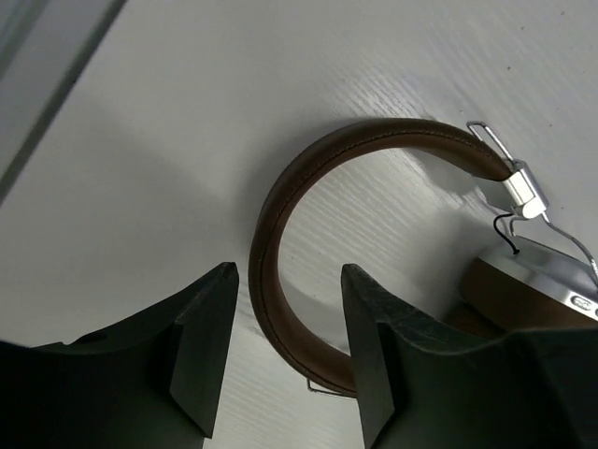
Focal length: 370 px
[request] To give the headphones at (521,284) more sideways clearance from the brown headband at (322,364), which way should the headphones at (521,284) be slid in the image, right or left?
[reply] right
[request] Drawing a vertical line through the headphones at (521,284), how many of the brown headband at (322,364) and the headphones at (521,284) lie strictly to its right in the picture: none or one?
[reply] none
